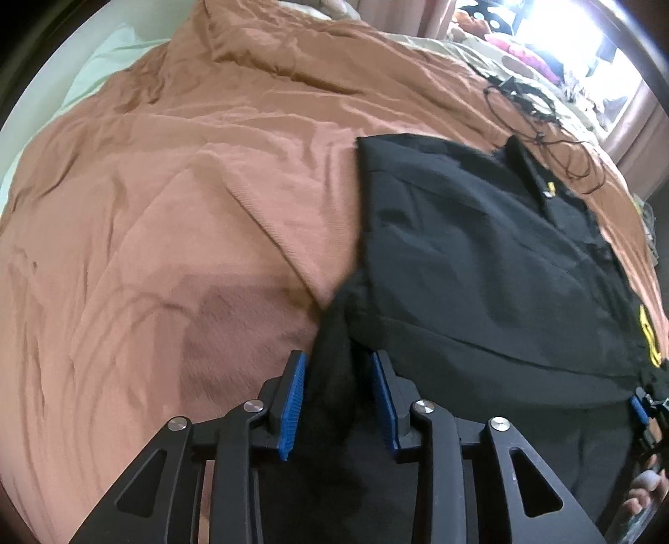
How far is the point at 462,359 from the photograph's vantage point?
0.430 feet

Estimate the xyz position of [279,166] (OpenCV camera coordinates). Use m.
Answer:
(-0.052, -0.114, 0.211)

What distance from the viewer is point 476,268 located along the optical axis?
172mm

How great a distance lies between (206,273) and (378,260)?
0.361 feet

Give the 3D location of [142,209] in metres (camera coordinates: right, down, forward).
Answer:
(-0.170, -0.072, 0.170)

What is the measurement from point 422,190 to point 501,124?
0.342 meters

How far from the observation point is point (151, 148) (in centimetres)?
20.6

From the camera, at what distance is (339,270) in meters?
0.166

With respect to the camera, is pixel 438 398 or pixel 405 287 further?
pixel 405 287

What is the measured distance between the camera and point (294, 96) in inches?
11.01

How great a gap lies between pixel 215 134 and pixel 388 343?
0.276 m

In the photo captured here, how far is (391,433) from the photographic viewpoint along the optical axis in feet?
0.224

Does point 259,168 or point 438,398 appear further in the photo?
point 259,168

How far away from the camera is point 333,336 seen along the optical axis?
0.126 metres

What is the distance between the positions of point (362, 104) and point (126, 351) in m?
0.379

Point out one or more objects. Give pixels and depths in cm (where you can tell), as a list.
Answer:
- black cable (539,139)
- brown bed cover (176,201): 17.8 cm
- black jacket (481,260): 17.8 cm

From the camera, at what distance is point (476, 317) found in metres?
0.149

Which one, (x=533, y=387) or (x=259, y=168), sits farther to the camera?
(x=259, y=168)
